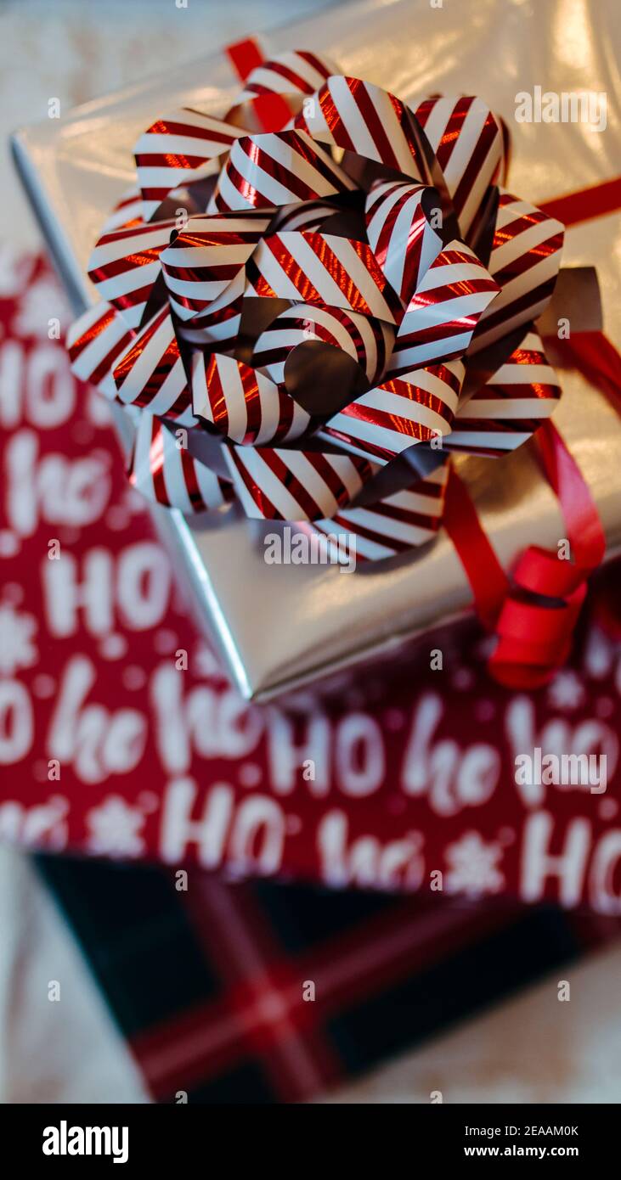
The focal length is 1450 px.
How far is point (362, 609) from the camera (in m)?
0.31
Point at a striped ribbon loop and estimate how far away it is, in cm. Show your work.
Position in the image: (327, 280)
Opposite edges: (160, 502), (476, 99)
Apparent size = √((476 - 160)² + (502 - 99)²) = 512 px
Physical size ≈ 9.8 cm
Depth = focal length × physical size / apparent size = 1450 × 9.8 / 512 = 27.8 cm
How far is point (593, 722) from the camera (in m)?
0.37
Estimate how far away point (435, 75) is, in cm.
32.5
